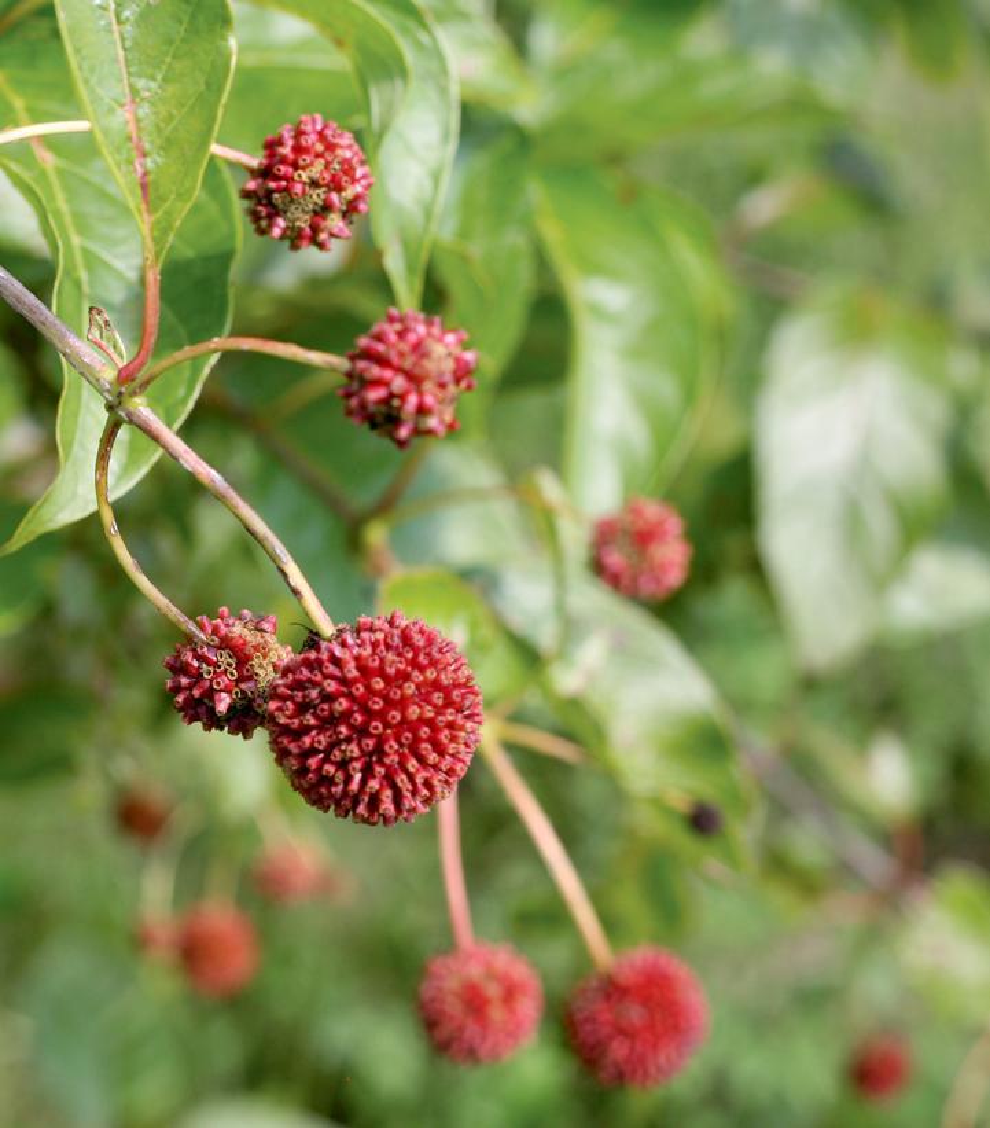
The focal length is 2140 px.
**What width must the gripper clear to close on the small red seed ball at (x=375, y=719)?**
Somewhere near 19 mm.

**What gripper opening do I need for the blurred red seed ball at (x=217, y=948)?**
About 17 mm, judging by the image.

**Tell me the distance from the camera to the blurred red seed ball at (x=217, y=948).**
Maybe 458 mm.

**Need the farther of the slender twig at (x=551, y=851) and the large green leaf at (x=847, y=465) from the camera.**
The large green leaf is more distant.

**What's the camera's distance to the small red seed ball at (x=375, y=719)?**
Its depth is about 198 mm.

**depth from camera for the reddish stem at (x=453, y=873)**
Its depth is about 270 mm.

